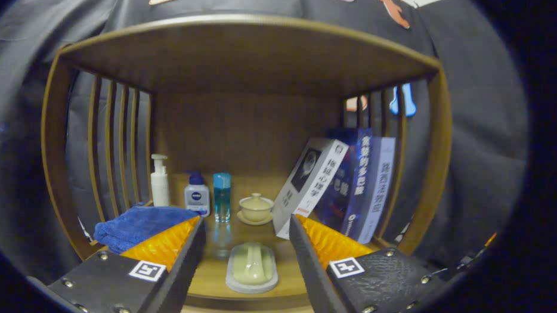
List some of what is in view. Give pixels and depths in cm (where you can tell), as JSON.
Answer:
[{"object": "folded blue cloth", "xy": [139, 224], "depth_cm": 26.3}, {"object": "small blue-capped bottle", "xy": [197, 194], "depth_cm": 43.3}, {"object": "blue glass bottle", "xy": [222, 196]}, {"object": "wooden countertop", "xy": [210, 282], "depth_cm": 22.5}, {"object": "saucer", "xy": [250, 223], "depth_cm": 43.1}, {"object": "white pump bottle", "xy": [160, 181], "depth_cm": 40.2}]

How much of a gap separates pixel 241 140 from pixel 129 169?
29.6 centimetres

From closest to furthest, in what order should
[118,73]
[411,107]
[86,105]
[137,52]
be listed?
[137,52], [118,73], [86,105], [411,107]

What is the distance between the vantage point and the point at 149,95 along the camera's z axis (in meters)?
0.408

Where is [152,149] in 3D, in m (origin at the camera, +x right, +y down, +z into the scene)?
(-0.338, -0.018, 0.452)

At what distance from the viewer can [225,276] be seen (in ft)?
0.805

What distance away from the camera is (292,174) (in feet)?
1.667

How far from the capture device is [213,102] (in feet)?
1.563

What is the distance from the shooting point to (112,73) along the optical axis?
0.228 meters

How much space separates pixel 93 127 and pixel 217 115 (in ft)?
1.044

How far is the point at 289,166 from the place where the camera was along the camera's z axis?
535 millimetres

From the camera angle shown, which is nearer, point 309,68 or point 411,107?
point 309,68

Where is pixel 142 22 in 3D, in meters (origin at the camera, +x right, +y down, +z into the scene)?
(-0.484, -0.574, 0.418)

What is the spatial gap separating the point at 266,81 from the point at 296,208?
11.95 inches

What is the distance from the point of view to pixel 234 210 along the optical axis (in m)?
0.511

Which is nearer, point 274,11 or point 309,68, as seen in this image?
point 309,68

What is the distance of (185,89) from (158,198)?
32.2cm

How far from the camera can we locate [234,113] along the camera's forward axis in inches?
19.32
